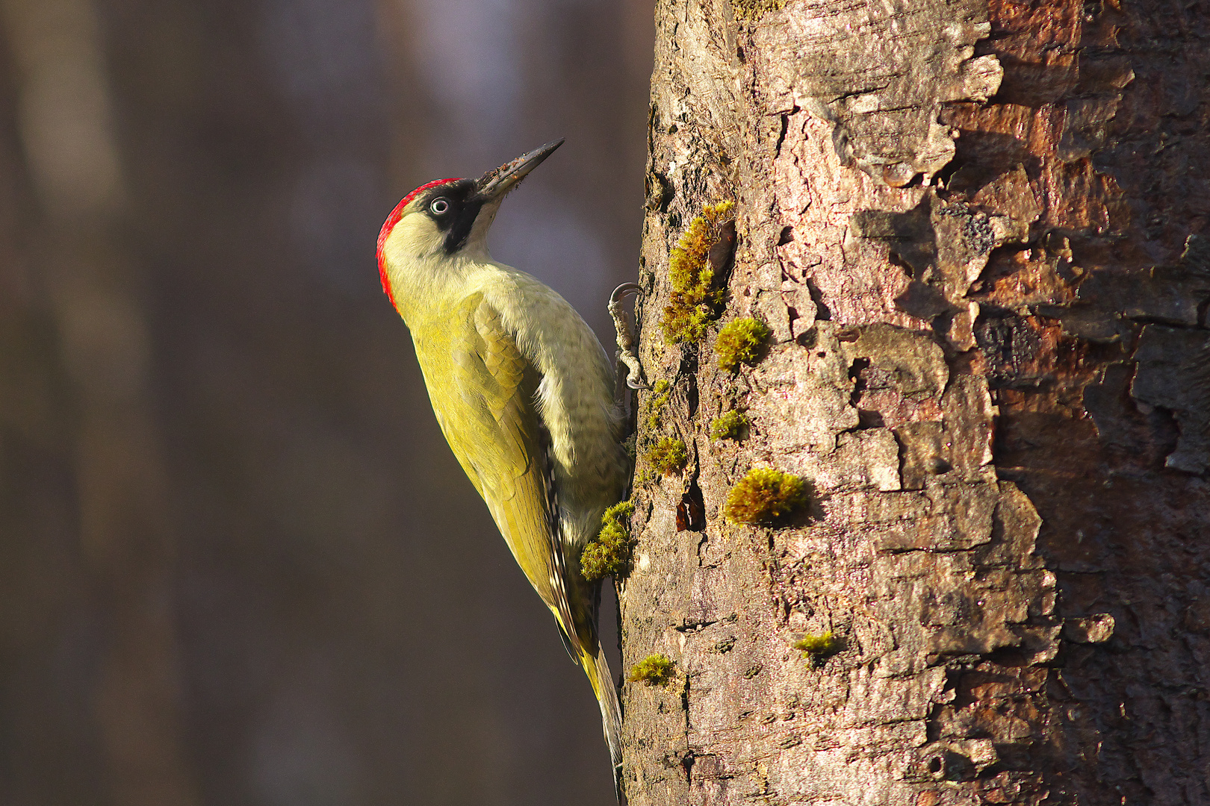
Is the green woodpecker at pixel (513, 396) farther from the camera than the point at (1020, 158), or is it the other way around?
the green woodpecker at pixel (513, 396)
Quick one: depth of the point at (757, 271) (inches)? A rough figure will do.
~13 inches
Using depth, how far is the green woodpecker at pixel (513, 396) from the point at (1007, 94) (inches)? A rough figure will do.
~10 inches
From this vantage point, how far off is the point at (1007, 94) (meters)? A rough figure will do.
~0.31 meters
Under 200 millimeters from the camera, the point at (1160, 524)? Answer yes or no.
no
